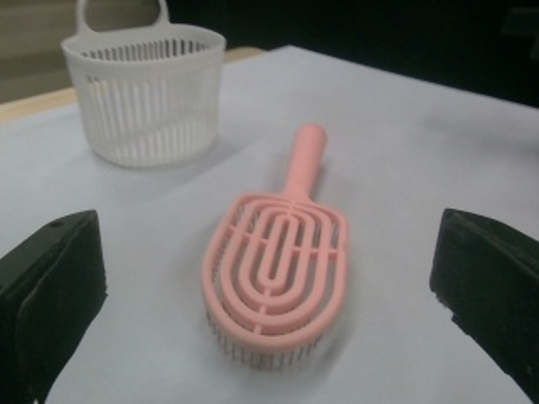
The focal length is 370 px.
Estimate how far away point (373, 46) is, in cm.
120.6
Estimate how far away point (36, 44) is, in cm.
139.2
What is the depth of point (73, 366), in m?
0.17
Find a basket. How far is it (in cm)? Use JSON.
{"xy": [145, 71], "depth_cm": 26.0}
